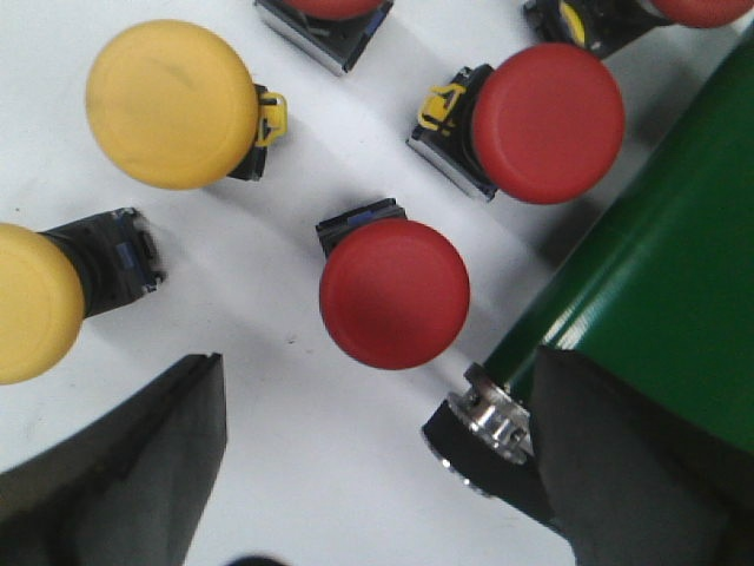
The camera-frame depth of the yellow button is 5.2 in.
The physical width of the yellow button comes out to 1.5 in.
